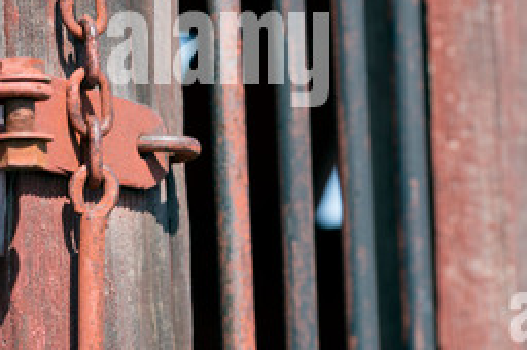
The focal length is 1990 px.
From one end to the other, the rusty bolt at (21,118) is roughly 5.1 cm.
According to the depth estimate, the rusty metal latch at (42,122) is 92.9 cm from the camera.
